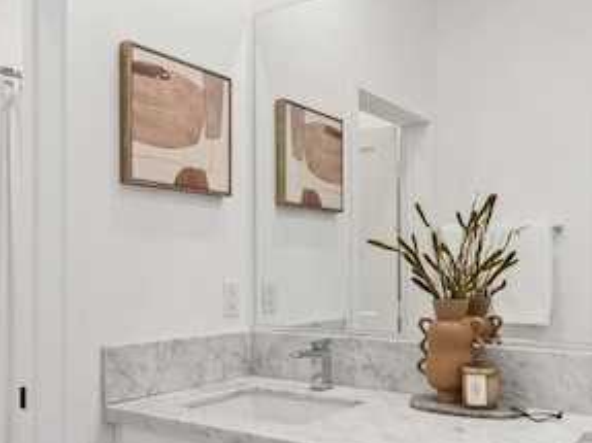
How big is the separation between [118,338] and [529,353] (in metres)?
1.08

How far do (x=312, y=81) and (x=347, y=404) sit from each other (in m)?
1.04

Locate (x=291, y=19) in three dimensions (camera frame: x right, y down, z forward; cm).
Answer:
(0, -63, 212)

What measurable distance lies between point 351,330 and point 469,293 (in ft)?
1.46

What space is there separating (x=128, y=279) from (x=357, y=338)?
0.67 metres

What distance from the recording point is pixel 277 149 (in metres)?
2.13

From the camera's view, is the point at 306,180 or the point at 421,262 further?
the point at 306,180

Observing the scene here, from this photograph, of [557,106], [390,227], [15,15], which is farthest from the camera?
[15,15]

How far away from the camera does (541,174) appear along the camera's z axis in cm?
159

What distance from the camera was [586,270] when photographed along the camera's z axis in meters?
1.49

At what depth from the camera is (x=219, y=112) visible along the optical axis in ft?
6.70

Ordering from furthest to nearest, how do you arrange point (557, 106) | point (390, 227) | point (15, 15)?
point (15, 15) > point (390, 227) > point (557, 106)

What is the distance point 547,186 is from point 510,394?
546 millimetres

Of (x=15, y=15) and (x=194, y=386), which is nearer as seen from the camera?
(x=194, y=386)

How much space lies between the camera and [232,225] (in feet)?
6.80

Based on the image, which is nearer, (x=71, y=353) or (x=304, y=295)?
(x=71, y=353)

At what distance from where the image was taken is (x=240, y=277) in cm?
208

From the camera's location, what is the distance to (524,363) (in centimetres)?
151

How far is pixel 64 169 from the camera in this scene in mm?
1637

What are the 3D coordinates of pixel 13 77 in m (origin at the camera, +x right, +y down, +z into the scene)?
(-1.03, -0.52, 2.57)

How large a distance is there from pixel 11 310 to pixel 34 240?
2.95 ft

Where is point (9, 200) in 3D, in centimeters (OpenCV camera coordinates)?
(-104, -6, 249)

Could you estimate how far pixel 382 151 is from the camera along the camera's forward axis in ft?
6.21
